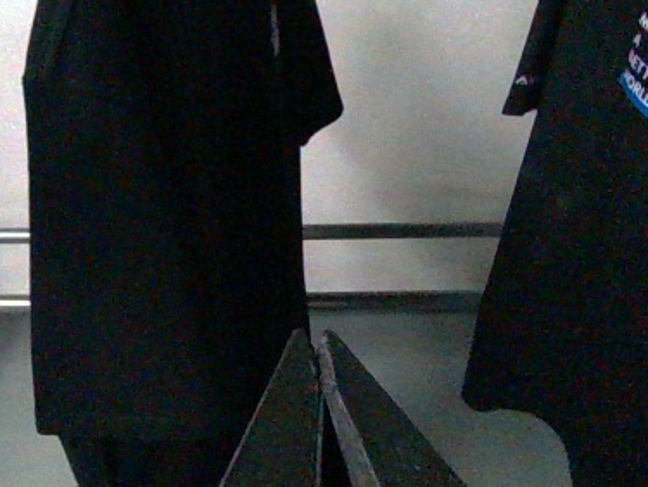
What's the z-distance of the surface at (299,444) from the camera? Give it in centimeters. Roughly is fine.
Approx. 8 cm.

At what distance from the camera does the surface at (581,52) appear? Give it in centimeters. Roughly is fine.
Approx. 70 cm.

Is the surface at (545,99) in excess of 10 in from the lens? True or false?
True.

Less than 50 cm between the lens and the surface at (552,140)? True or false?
False.

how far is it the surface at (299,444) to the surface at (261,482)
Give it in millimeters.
Approx. 7 mm.

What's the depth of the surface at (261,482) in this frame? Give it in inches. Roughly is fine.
Approx. 3 in.

